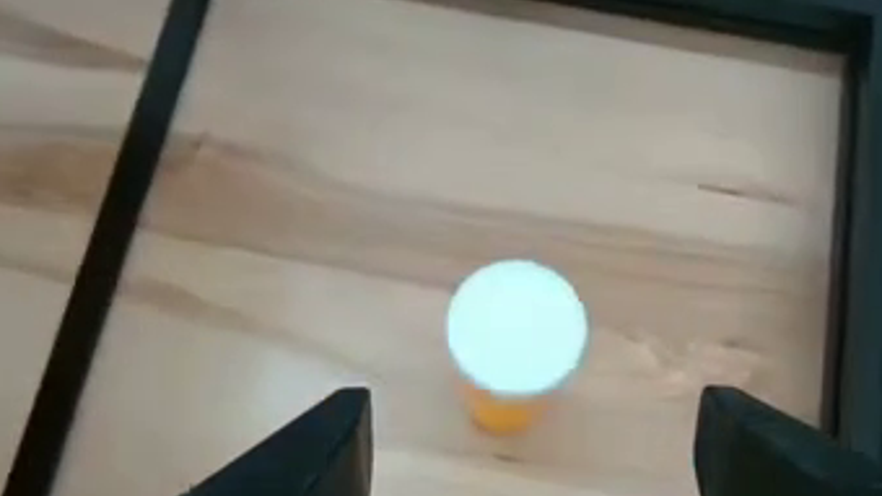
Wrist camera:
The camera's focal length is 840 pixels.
Ignoring left-right and up-down, how far ahead of the fingers along the gripper's pointing direction is the orange white-capped bottle located at (x=514, y=325)?
A: 31 cm B: 9 cm C: 5 cm D: 17 cm
C
